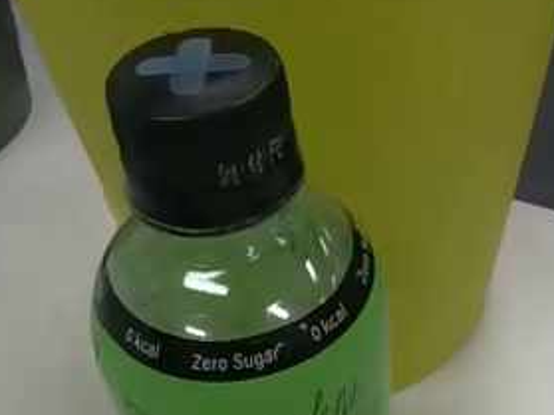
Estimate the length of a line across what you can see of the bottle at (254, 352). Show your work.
Physical size: about 5.8 cm
Edges: (96, 352), (386, 352)
Size in pixels = 386 - 96 = 290 px
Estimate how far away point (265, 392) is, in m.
0.142
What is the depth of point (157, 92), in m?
0.122
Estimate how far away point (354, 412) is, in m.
0.159
